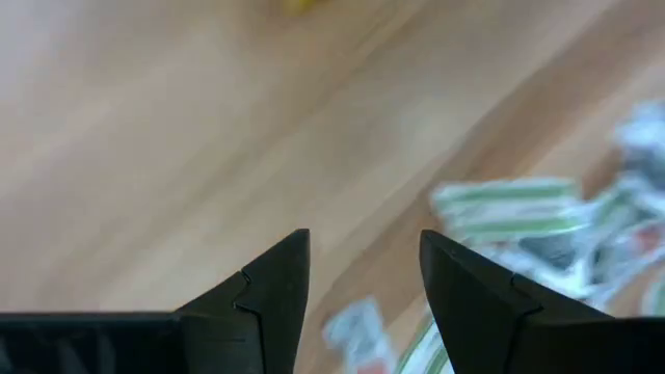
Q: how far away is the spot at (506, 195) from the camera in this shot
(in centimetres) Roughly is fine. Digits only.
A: 20
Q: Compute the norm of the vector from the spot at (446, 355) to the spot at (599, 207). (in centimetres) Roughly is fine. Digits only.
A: 13
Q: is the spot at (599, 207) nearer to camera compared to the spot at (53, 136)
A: no
